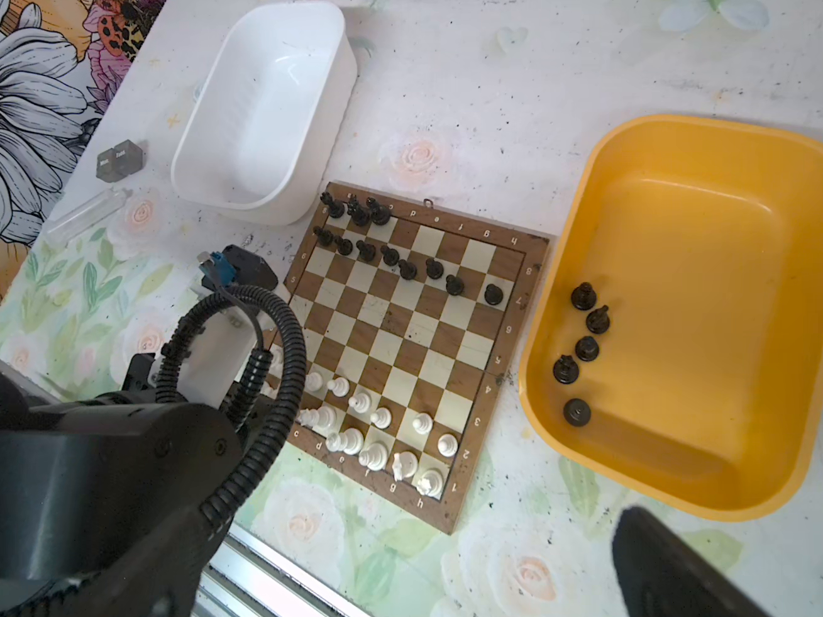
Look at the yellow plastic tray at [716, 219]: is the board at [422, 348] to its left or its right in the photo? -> Left.
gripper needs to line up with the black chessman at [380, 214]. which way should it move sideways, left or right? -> Left.
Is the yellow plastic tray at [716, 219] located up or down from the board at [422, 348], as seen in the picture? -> Up.
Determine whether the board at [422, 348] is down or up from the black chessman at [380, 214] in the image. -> Down.
